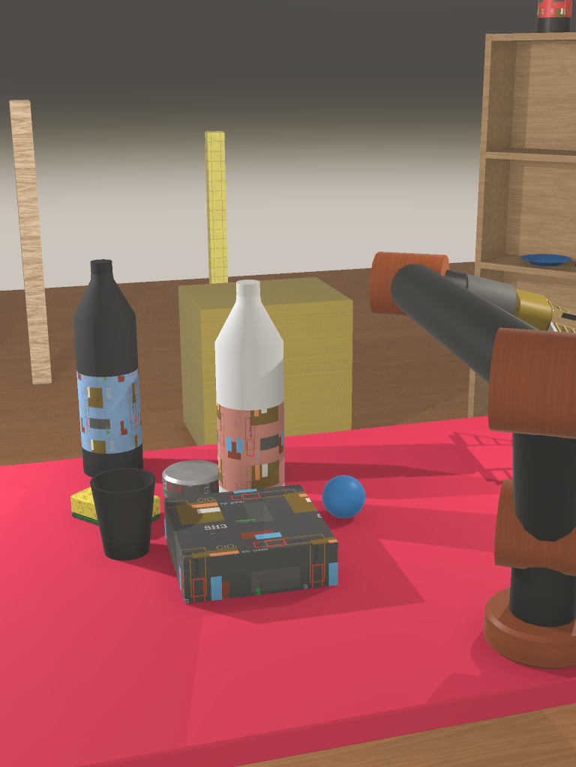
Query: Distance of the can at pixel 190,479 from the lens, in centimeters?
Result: 141
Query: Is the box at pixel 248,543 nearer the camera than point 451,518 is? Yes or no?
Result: Yes
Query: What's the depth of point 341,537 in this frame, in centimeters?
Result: 132
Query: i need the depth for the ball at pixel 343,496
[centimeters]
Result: 134
